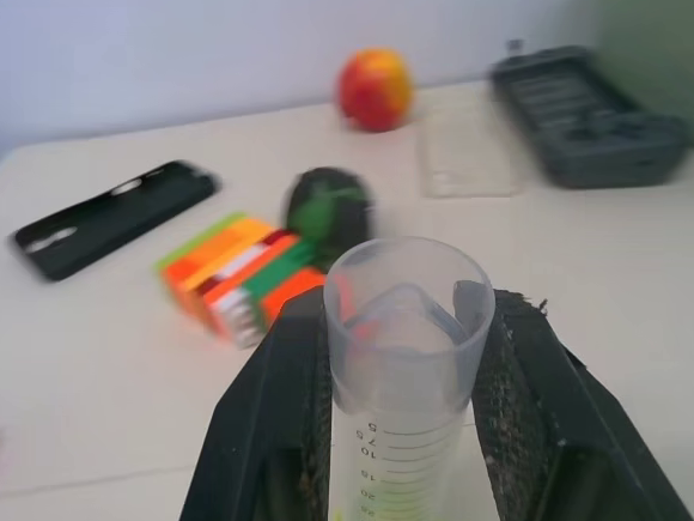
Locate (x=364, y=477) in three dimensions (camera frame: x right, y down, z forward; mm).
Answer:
(4, 46, 100)

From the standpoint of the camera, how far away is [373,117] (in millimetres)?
453

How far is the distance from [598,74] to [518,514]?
1.524 feet

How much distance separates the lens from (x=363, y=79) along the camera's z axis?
17.42 inches

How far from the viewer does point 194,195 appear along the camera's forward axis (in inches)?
15.66

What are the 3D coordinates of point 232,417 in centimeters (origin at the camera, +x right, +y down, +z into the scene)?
(-1.5, 2.1, 6.5)

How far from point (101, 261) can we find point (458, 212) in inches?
10.46

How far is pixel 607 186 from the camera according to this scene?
13.24 inches

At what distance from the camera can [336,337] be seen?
77 millimetres

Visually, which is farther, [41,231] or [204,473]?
[41,231]

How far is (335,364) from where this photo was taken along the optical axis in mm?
81

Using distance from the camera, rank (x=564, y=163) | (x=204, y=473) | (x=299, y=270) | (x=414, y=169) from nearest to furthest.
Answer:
(x=204, y=473) → (x=299, y=270) → (x=564, y=163) → (x=414, y=169)

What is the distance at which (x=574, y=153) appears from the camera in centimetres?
32.7

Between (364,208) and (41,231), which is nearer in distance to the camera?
(364,208)

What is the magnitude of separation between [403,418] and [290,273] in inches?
7.52

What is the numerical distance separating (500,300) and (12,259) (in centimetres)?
40.9

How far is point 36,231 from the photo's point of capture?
386mm
